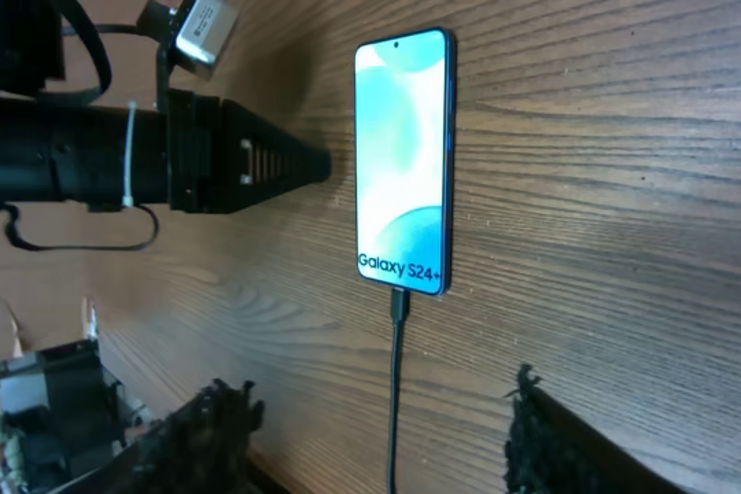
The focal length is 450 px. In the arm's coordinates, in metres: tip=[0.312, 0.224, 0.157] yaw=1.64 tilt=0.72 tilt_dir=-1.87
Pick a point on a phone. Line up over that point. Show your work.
Phone: pixel (405, 63)
Going straight down, the gripper lands at: (598, 267)
Error right in the image ~ -0.116 m
Error up in the image ~ 0.108 m
Image right, in the arm's axes = (cos(yaw), sin(yaw)) = (cos(1.64), sin(1.64)) = (-0.069, 0.998)
Image up, in the arm's axes = (-sin(yaw), cos(yaw)) = (-0.998, -0.069)
Move = error right * image right + error up * image up = -0.116 * (-0.069, 0.998) + 0.108 * (-0.998, -0.069) = (-0.100, -0.123) m
Target = tip + move = (0.312, 0.224) + (-0.100, -0.123) = (0.212, 0.101) m
Length of the move = sqrt((-0.100)**2 + (-0.123)**2) = 0.159 m
Lined up to begin with (within 0.02 m)? 0.159 >= 0.02, so no
